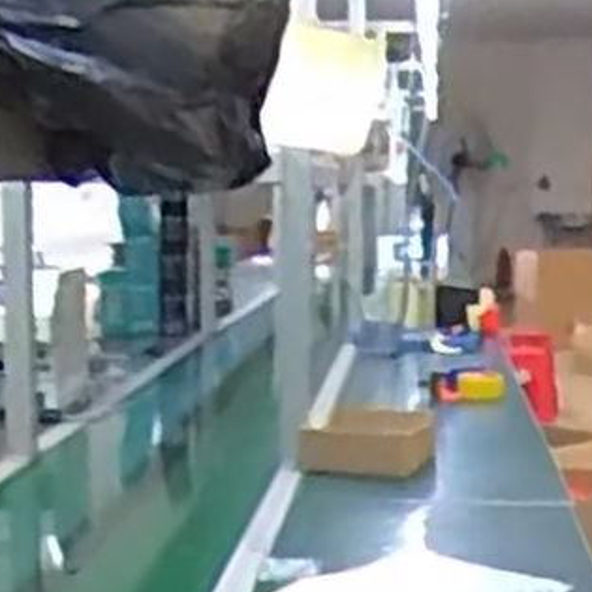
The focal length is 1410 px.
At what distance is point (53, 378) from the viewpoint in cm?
264.0

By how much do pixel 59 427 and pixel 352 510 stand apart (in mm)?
842

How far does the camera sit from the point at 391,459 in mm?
2068

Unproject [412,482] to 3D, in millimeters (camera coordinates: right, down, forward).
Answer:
(171, 273, 2051)

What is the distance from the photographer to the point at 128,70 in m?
0.745

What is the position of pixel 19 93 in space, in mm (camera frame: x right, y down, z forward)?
(-136, -99, 719)

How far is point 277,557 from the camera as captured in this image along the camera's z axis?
162.2cm

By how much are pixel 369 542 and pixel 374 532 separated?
1.22 inches

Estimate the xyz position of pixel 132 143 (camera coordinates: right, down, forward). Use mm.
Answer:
(-84, -78, 746)

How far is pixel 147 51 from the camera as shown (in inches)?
29.42

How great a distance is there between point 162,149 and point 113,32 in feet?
0.207

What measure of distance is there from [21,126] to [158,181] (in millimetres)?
75

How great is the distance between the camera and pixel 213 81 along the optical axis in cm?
77.8

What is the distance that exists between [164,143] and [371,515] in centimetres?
121.5

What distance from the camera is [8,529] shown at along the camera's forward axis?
8.148 ft

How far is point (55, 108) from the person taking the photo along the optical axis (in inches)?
28.66

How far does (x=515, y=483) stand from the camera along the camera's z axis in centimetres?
205.0
